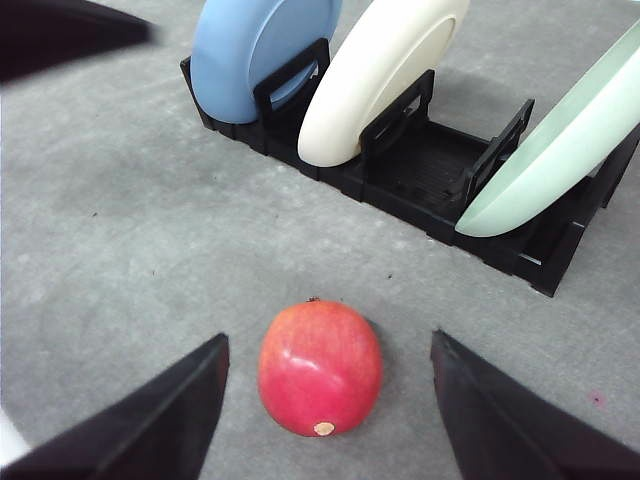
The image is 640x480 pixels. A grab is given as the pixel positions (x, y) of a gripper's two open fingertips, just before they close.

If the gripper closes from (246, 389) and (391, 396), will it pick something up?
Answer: Yes

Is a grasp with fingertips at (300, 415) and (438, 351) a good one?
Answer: No

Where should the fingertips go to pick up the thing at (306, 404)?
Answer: [[248, 394], [388, 343]]

